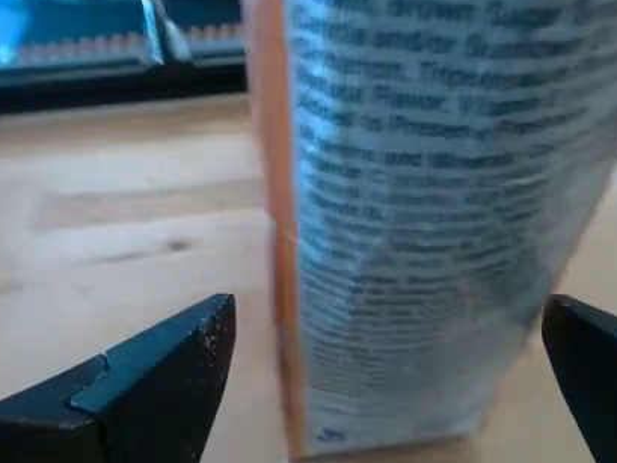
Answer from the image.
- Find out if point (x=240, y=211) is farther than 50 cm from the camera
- No.
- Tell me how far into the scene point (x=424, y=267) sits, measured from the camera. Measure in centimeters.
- Its depth is about 7.8 cm.
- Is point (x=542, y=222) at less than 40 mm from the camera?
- No.
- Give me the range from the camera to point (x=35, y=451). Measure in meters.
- Its depth is about 0.051 m.
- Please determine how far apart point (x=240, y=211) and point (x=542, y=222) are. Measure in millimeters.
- The distance is about 169 mm.
